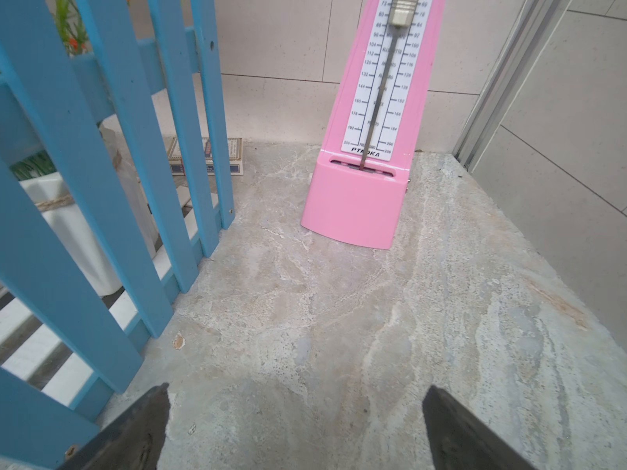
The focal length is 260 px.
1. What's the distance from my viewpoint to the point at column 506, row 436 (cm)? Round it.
16 centimeters
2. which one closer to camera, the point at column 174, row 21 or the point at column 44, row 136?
the point at column 44, row 136
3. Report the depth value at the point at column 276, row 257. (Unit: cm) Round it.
24 centimeters
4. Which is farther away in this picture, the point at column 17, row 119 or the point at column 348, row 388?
the point at column 348, row 388
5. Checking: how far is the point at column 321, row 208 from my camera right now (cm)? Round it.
25 centimeters
